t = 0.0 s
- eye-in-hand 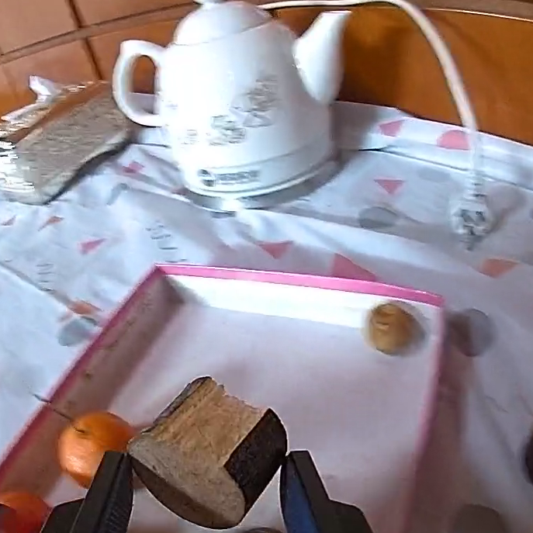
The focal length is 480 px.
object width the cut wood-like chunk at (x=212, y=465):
3.3 cm
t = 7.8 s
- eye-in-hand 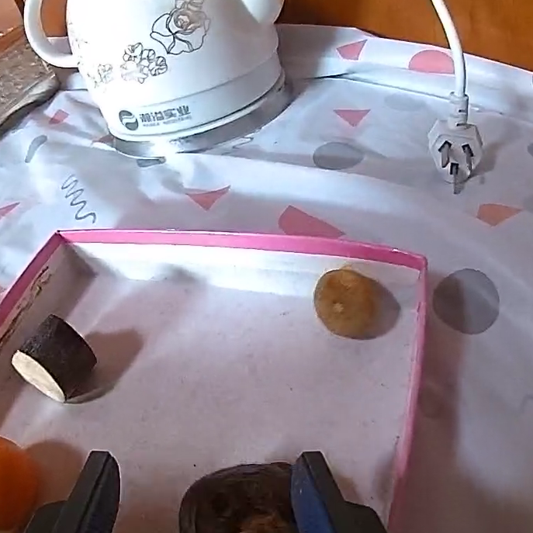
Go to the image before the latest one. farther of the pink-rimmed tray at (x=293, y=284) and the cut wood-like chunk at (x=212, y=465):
the pink-rimmed tray
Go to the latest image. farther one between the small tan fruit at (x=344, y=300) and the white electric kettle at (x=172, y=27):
the white electric kettle
